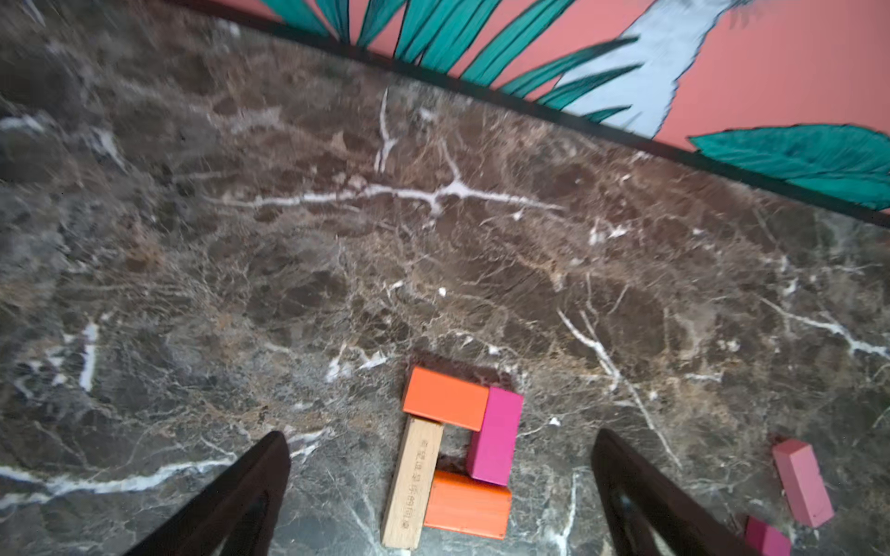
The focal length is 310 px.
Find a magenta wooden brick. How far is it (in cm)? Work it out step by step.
Pixel: (489, 458)
Endpoints: (476, 431), (516, 440)
Size in pixels = √((516 − 476)² + (440 − 431)²) = 41 px
True size ≈ 3.1 cm
Distance = focal length × true size ÷ size in pixels = 310 × 3.1 ÷ 41 = 23.4 cm
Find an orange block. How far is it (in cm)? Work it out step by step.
Pixel: (467, 506)
Endpoints: (429, 497), (509, 513)
Size in pixels = √((509 − 429)² + (513 − 497)²) = 82 px
True size ≈ 5.9 cm
Distance = focal length × true size ÷ size in pixels = 310 × 5.9 ÷ 82 = 22.3 cm
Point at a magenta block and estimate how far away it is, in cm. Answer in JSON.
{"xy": [765, 537], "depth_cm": 26.6}
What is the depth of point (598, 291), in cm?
28.5
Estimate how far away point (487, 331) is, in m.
0.256
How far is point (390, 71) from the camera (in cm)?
27.6
